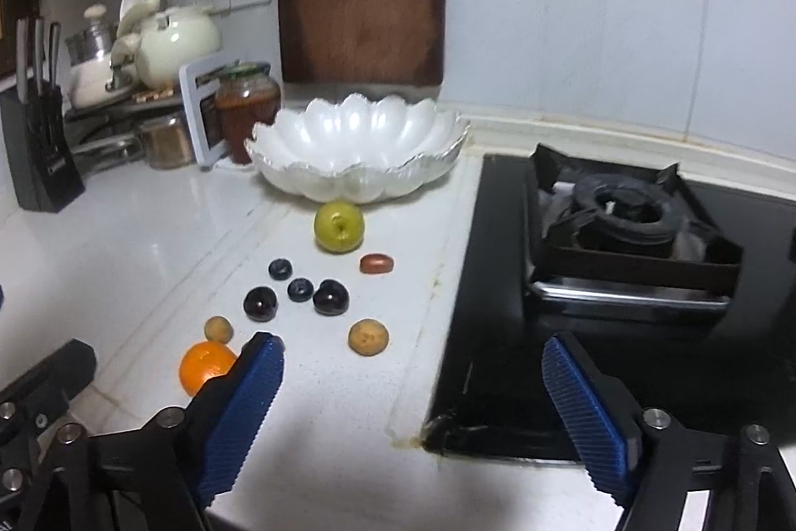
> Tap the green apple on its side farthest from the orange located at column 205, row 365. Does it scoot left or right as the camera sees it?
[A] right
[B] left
B
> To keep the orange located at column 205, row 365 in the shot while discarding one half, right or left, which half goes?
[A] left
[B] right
B
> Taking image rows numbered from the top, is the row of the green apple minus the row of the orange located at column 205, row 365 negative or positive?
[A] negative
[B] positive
A
